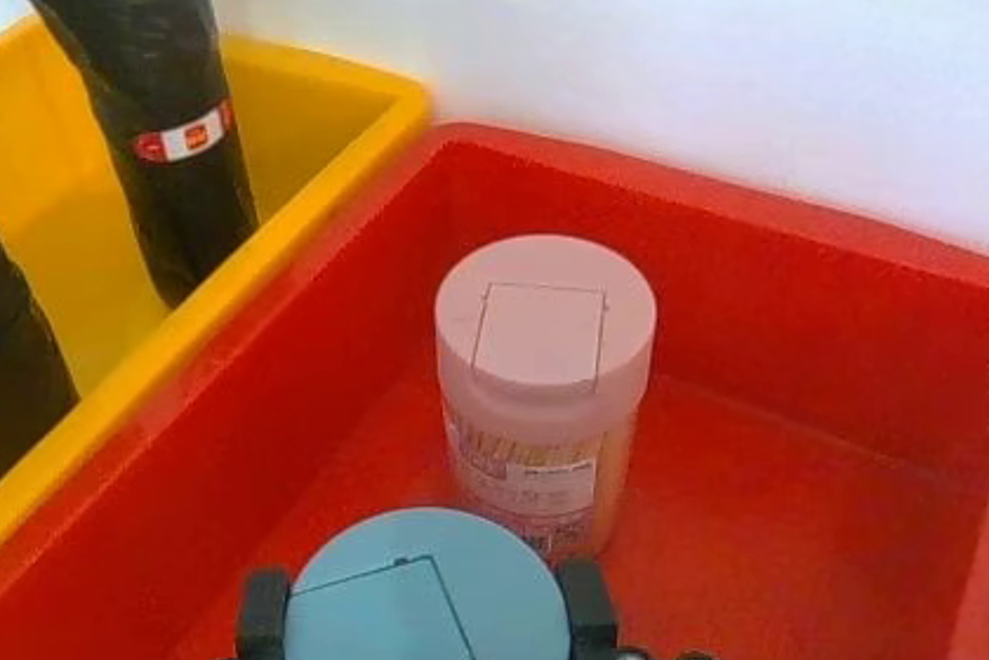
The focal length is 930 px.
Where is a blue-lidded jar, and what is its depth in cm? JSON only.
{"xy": [420, 639], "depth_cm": 14.7}
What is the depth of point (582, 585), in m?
0.15
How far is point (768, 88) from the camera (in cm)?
24.4
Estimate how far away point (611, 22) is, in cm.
25.9
